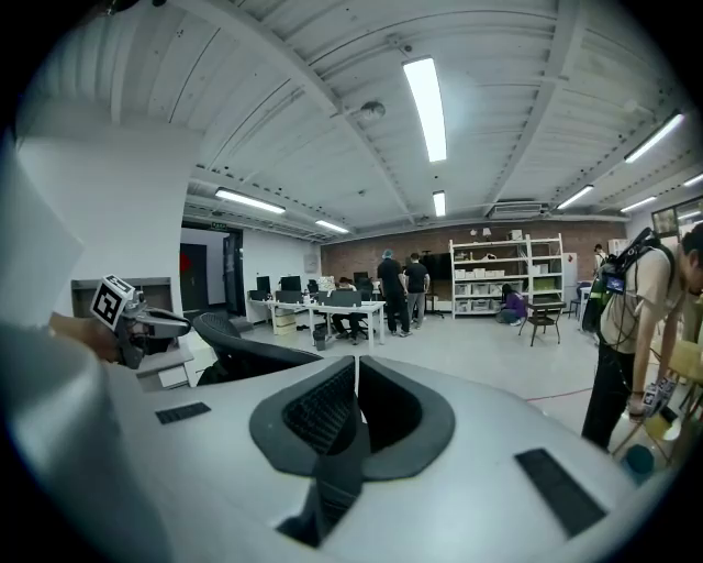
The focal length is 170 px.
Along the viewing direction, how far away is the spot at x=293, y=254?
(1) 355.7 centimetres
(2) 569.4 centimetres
2
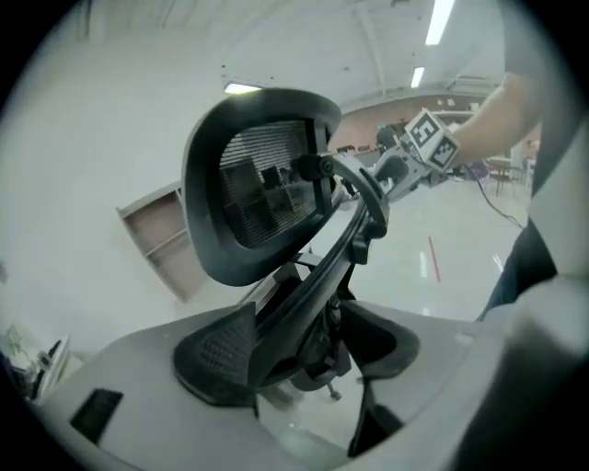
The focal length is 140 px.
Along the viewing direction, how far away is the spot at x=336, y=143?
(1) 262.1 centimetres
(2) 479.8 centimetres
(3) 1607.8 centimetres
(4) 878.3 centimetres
2
